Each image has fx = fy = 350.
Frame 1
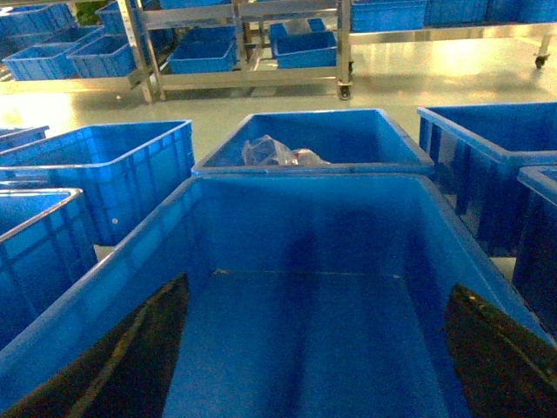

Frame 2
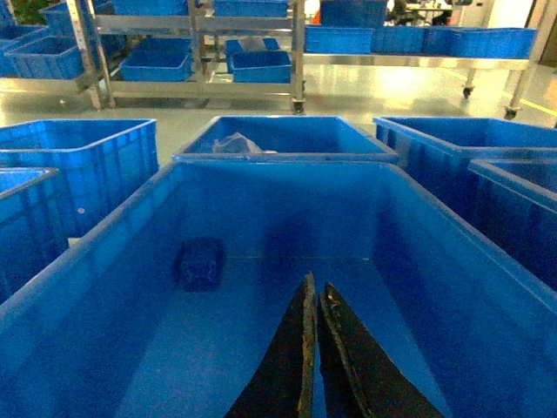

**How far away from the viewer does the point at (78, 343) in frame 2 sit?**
244 millimetres.

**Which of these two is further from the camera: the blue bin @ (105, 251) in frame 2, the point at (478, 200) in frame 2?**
The point at (478, 200) in frame 2.

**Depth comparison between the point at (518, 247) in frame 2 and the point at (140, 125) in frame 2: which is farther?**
The point at (140, 125) in frame 2.

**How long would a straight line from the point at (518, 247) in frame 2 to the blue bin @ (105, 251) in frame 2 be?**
456 millimetres.

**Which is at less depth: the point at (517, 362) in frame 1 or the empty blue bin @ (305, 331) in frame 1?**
The point at (517, 362) in frame 1.

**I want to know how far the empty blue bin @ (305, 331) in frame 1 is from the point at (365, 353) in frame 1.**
77 millimetres.

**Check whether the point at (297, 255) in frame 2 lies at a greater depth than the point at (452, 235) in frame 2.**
Yes.

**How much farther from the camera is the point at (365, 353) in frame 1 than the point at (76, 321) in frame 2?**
158 millimetres.

